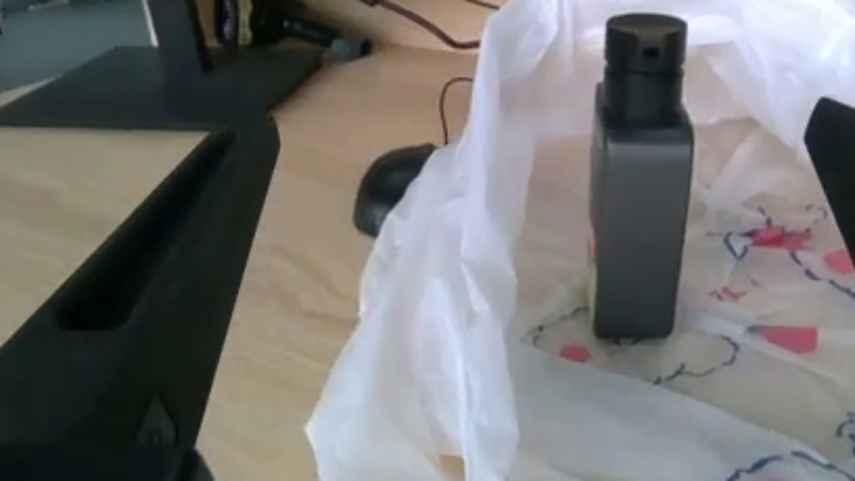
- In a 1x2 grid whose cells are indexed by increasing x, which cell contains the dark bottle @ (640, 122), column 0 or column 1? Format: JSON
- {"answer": "column 1"}
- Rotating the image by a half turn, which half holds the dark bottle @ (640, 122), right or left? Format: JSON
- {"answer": "left"}
